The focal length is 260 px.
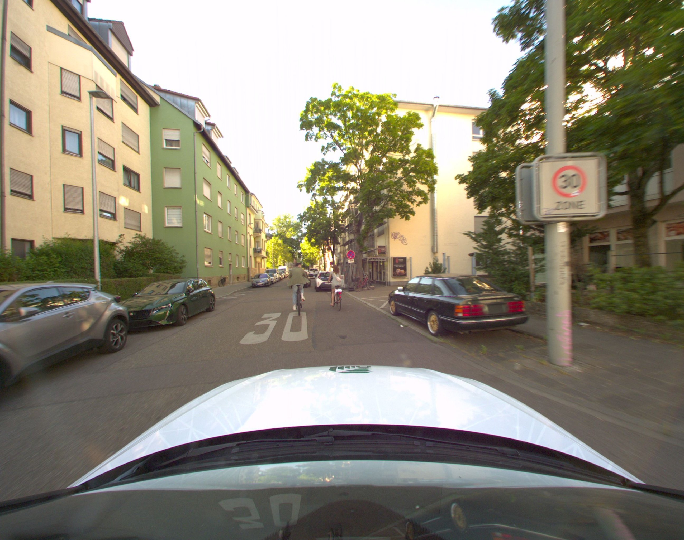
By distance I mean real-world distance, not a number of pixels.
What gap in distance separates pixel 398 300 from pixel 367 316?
3.89 feet

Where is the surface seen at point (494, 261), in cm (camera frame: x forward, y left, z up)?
(902, -521, 24)

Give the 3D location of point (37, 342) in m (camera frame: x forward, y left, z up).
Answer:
(3.66, 4.43, -1.04)

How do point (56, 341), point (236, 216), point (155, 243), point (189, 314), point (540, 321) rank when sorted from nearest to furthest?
point (56, 341) → point (540, 321) → point (189, 314) → point (155, 243) → point (236, 216)

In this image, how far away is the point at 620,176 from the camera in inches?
185

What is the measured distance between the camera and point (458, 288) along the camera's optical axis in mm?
5640

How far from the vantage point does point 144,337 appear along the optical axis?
637cm

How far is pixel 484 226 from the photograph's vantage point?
927cm

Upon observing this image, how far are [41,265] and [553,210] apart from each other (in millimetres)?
20136

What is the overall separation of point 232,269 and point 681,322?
103 ft

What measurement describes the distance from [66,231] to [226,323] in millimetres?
10979

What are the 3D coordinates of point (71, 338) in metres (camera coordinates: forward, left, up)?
(4.28, 4.61, -1.17)

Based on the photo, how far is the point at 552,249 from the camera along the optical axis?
13194 millimetres

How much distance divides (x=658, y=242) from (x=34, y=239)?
87.9 ft

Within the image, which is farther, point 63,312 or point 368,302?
point 368,302

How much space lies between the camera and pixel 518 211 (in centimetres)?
423

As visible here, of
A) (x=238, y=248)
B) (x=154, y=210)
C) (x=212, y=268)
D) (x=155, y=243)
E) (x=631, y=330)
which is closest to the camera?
(x=631, y=330)

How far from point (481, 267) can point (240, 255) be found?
30.9 metres

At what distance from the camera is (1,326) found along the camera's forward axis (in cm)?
324

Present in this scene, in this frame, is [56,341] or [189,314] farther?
[189,314]

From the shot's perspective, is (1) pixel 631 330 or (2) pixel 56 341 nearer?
(2) pixel 56 341

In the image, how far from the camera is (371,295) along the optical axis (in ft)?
49.1

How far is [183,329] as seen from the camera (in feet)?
23.5
